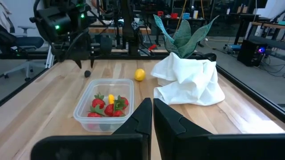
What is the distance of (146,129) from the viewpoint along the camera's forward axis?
62mm

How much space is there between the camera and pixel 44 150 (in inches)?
1.39

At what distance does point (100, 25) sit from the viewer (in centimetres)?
179.8

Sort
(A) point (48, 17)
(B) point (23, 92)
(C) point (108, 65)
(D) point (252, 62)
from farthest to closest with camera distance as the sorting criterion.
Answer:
(D) point (252, 62) → (C) point (108, 65) → (B) point (23, 92) → (A) point (48, 17)

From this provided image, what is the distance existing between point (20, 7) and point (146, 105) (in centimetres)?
368.4

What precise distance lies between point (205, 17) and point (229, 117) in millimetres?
4607

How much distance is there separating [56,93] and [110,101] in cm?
19.1

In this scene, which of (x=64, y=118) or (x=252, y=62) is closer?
(x=64, y=118)

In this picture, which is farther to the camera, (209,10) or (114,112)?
(209,10)

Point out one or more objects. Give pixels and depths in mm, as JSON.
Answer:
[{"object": "yellow lemon", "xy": [139, 74], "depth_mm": 510}, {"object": "white cloth", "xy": [189, 83], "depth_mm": 385}]

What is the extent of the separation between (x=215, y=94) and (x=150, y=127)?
407 millimetres

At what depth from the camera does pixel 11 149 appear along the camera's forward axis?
0.272m

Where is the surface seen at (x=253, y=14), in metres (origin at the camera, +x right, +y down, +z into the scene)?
(2.477, -1.448, 3.188)

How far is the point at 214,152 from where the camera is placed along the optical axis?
0.037 meters

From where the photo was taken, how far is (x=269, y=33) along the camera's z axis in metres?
3.172

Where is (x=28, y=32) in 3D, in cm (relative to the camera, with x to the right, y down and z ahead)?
(-198.4, -82.1, 250.9)

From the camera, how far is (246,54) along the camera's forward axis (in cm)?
293.6

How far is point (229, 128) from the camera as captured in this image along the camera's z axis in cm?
33.3
